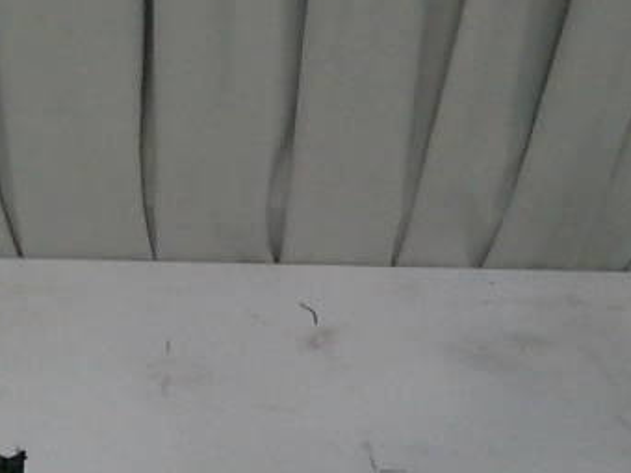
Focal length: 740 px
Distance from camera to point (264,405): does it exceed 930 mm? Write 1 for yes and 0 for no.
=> 0
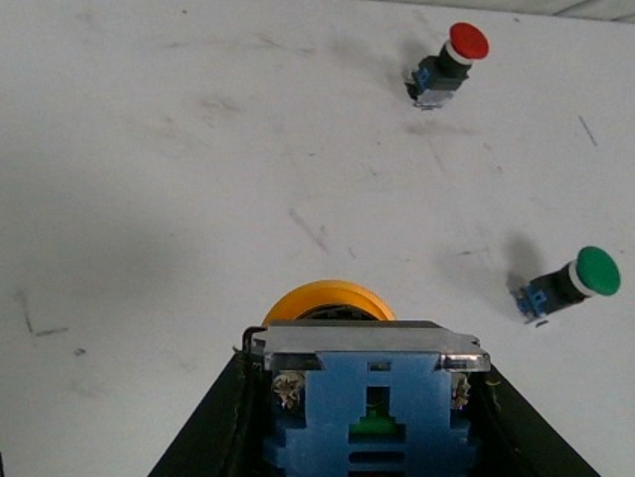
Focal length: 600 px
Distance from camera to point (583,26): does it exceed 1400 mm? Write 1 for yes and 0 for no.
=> 0
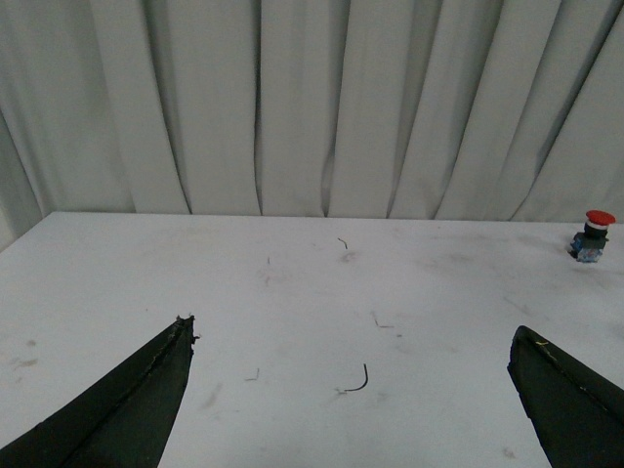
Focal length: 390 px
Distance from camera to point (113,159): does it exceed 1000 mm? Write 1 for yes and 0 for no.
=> 0
